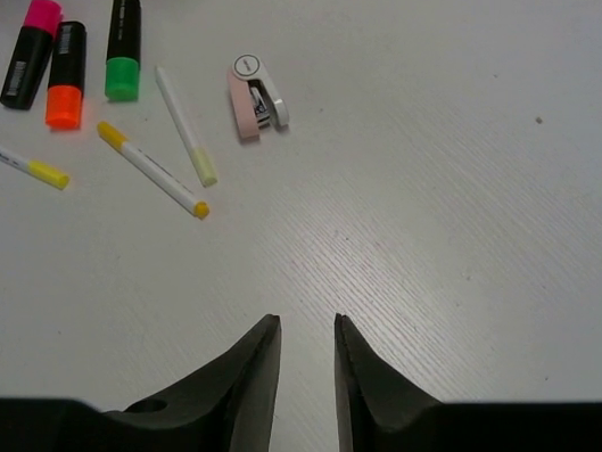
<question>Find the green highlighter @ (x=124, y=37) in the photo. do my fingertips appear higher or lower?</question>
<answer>lower</answer>
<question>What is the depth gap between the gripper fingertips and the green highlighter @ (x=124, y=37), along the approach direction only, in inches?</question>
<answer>about 12.7 inches</answer>
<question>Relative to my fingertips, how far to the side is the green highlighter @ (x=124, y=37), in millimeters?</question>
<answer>left: 172 millimeters</answer>
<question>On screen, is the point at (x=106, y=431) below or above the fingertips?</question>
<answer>below</answer>
